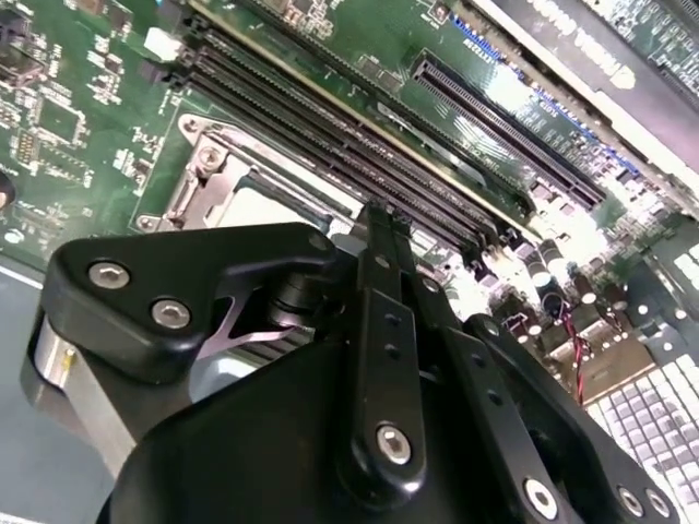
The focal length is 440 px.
* **closer to camera (pixel [618, 312] vs pixel [343, 123]):** Pixel [343, 123].
* **camera-to-pixel [560, 448] distance:** 89 mm.
* **pixel [15, 301] z distance from camera:** 206 mm.
* **dist pixel [560, 448] to pixel [375, 170]:** 116 mm.
* **pixel [343, 123] to pixel [632, 390] straight line:** 166 mm.
* **pixel [505, 420] distance from lens:** 76 mm.
* **pixel [632, 390] depth (from camera):** 185 mm.
